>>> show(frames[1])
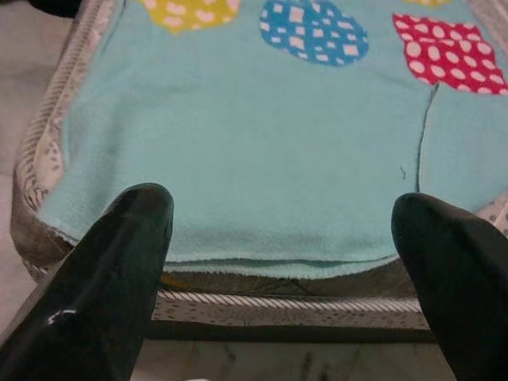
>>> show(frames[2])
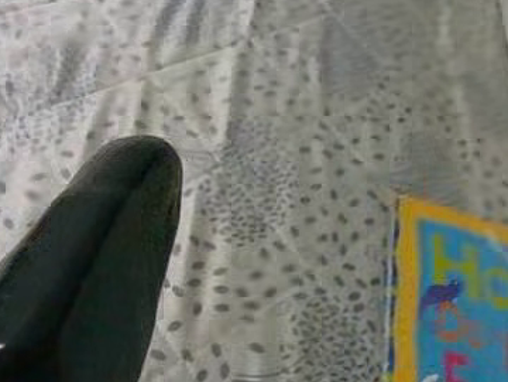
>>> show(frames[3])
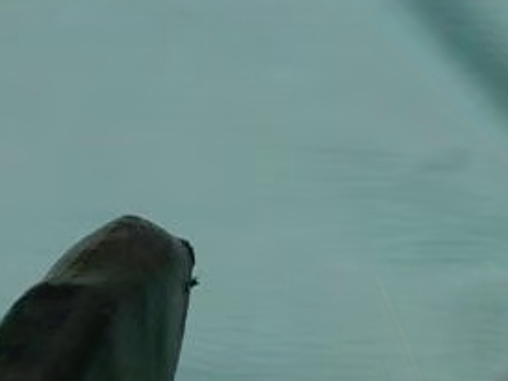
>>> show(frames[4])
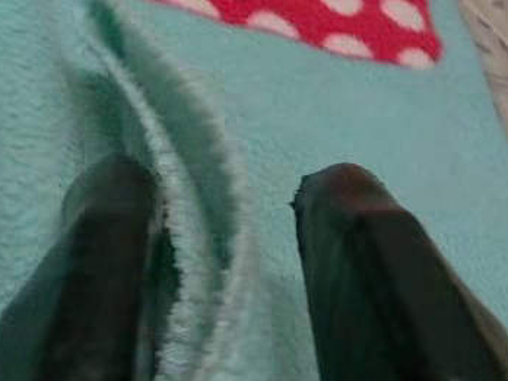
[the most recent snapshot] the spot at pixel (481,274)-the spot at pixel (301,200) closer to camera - The spot at pixel (301,200).
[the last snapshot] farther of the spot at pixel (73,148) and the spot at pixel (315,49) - The spot at pixel (315,49).
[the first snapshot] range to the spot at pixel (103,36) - 31.5 centimeters.
